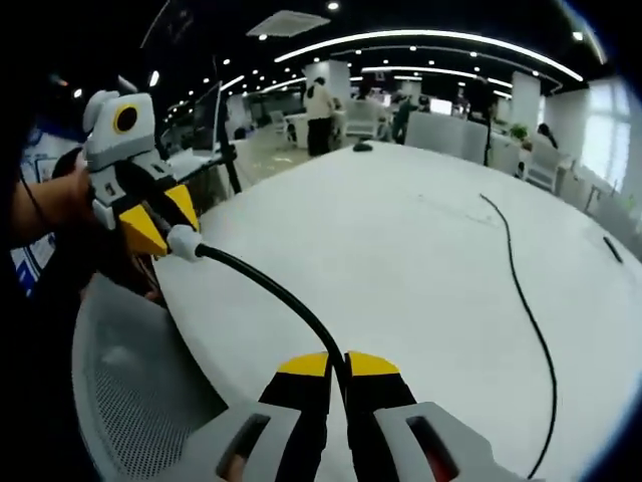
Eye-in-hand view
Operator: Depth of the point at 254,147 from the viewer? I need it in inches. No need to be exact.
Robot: 183 in
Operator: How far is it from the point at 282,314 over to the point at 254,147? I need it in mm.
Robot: 5454 mm
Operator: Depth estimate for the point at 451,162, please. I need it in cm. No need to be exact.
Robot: 78 cm
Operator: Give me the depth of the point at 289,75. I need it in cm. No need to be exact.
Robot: 445 cm
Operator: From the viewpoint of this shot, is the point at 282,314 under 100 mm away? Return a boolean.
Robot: false
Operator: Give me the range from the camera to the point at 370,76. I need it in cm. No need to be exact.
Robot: 270 cm
